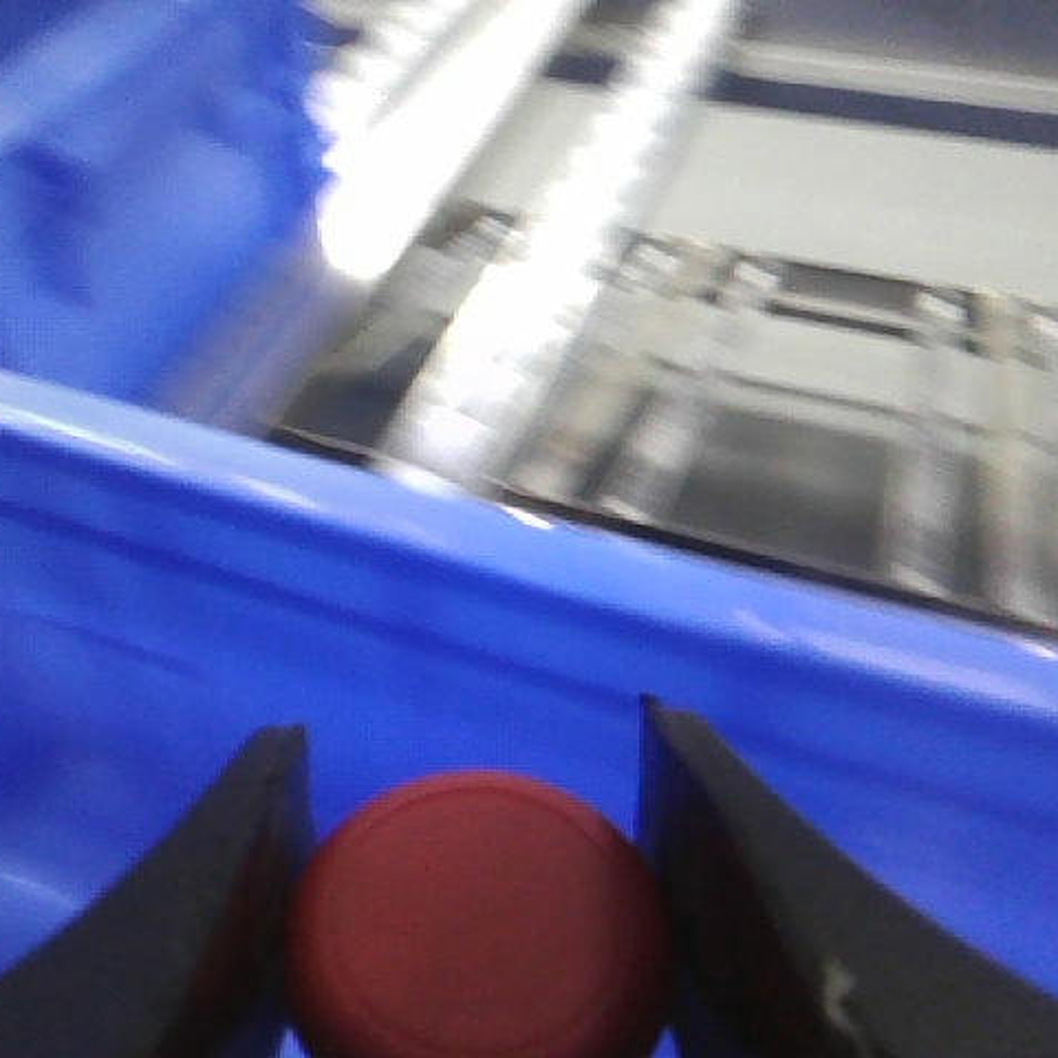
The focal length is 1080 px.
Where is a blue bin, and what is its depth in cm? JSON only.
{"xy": [36, 596], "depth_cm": 28.5}
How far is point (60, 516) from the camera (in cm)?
25.1
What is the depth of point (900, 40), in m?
0.751
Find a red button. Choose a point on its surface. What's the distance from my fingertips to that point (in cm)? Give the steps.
Where the fingertips would meet: at (482, 801), depth ≈ 11.7 cm
Red button: at (477, 915), depth ≈ 9.2 cm
Forward = object depth - fingertip depth = 9.2 - 11.7 = -2.5 cm
Right of the fingertips ≈ -0.1 cm
Down from the fingertips ≈ 0.3 cm
Total distance = sqrt(forward^2 + right^2 + down^2) = sqrt((-2.5)^2 + (-0.1)^2 + 0.3^2) = 2.5 cm
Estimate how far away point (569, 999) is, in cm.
8.7
